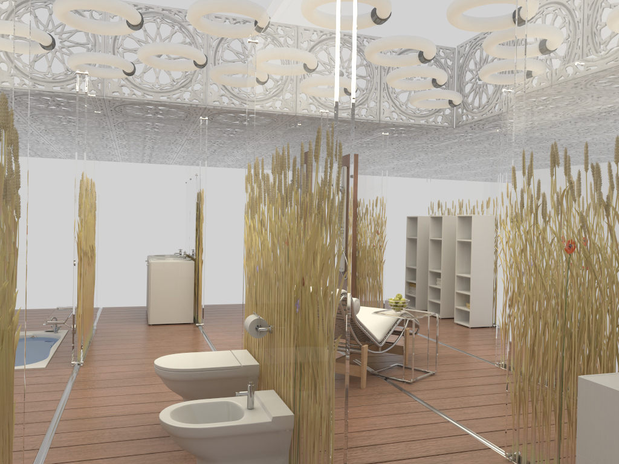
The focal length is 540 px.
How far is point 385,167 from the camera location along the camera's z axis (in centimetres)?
750

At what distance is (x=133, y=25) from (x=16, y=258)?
3.28m

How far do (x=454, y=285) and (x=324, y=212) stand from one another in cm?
587

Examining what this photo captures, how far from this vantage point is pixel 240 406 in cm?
273

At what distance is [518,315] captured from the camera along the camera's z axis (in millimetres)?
2918

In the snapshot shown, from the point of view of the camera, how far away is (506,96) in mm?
4957

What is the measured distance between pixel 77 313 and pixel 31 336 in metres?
1.68

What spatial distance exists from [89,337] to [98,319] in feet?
5.61

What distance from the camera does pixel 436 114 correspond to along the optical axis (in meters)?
8.00

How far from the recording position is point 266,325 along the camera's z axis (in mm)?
3041

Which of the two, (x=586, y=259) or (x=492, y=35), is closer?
(x=586, y=259)

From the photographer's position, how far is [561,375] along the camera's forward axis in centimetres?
262

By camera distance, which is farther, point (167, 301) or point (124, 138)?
point (124, 138)

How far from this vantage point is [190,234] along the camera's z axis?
24.3ft

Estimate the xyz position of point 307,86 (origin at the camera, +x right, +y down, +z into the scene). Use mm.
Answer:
(-10, -668, 2462)

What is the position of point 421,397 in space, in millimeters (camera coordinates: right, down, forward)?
(847, 1256, 4071)

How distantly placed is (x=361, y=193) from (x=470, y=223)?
169 cm

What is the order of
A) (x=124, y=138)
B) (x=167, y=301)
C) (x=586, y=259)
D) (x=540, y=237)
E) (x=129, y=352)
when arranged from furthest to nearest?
(x=124, y=138) → (x=167, y=301) → (x=129, y=352) → (x=540, y=237) → (x=586, y=259)

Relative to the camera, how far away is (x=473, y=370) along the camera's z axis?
4.89 m

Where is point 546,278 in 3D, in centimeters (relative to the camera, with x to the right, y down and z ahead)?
(120, 24, 273)

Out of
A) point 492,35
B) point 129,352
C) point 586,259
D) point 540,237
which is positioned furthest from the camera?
point 129,352

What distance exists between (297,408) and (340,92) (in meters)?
1.46

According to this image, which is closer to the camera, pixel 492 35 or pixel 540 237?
pixel 540 237
